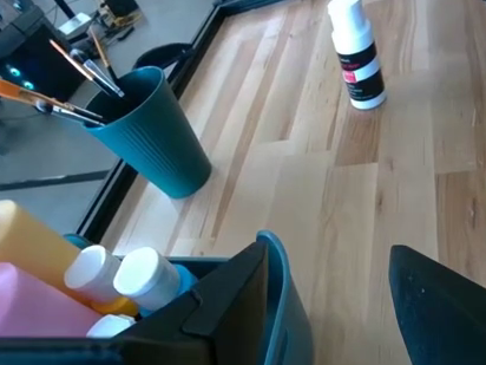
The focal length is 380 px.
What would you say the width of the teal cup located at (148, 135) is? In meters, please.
0.066m
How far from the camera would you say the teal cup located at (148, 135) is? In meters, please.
0.314m
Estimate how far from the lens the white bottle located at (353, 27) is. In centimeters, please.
30.7cm
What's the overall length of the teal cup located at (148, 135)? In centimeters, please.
10.2cm
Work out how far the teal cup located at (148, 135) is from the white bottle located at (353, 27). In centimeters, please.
18.9cm
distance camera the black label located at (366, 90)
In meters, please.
0.348m
